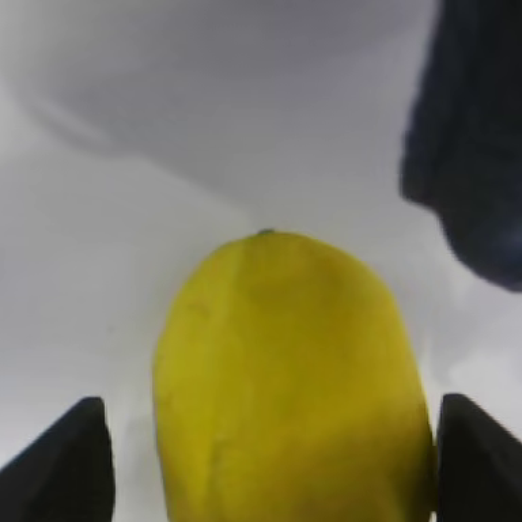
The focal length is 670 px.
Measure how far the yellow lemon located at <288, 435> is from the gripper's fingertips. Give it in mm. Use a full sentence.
The straight-line distance between the gripper tips and the yellow lemon located at <288, 435> is 20 mm.

